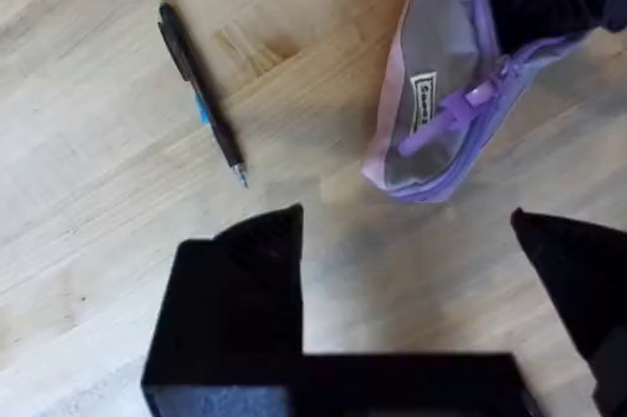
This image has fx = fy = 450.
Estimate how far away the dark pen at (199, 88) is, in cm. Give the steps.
Real span ≈ 14.6 cm
Edge pixels: (161, 5), (245, 187)
Apparent span = √((245 − 161)² + (187 − 5)²) = 200 px
Depth = focal length × real span / apparent span = 450 × 14.6 / 200 = 32.9 cm
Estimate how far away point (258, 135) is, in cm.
34.3
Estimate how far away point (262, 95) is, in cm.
34.0
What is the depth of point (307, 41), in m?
0.334
